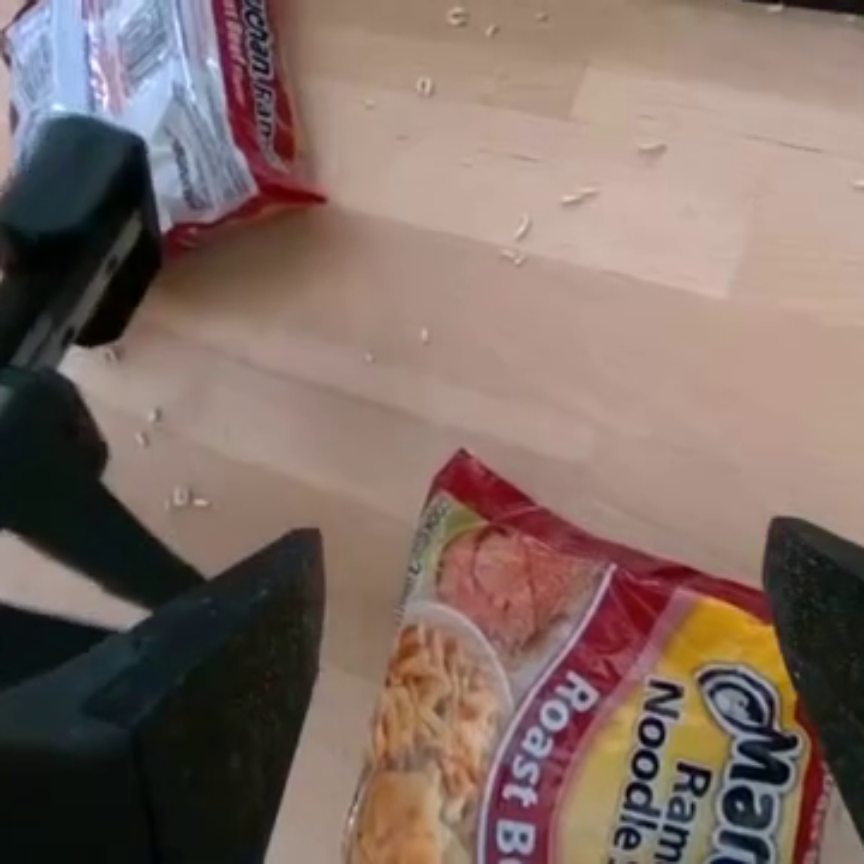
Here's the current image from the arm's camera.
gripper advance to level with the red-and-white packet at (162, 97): 0.171m
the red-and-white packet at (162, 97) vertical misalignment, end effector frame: Up: 0.070m
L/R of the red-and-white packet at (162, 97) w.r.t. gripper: Left
